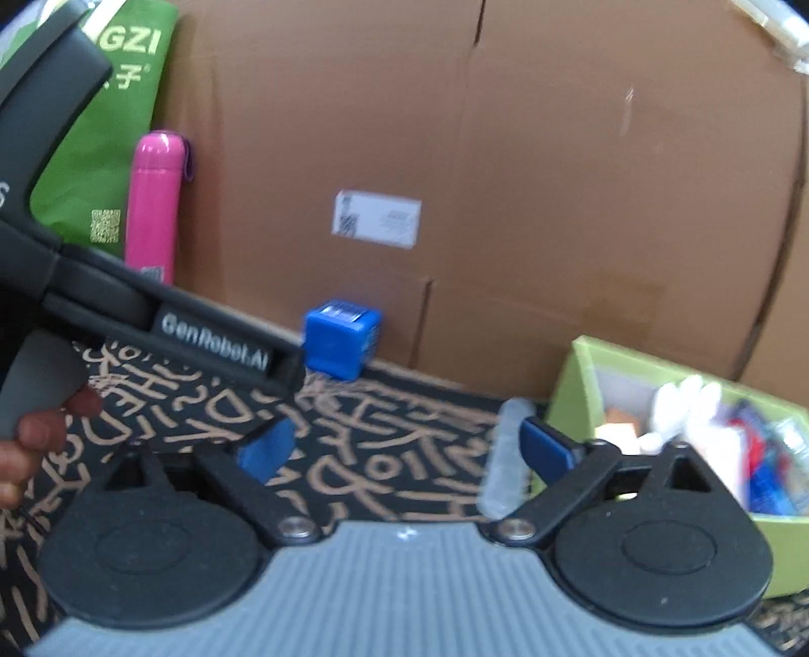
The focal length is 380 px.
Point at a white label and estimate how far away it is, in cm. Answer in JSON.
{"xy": [376, 220], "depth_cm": 33.0}
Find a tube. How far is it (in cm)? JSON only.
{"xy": [505, 454], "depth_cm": 26.7}
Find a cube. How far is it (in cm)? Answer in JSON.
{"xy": [339, 343], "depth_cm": 31.6}
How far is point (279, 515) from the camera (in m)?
0.059
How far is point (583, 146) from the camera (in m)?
0.255
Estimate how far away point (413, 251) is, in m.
0.331
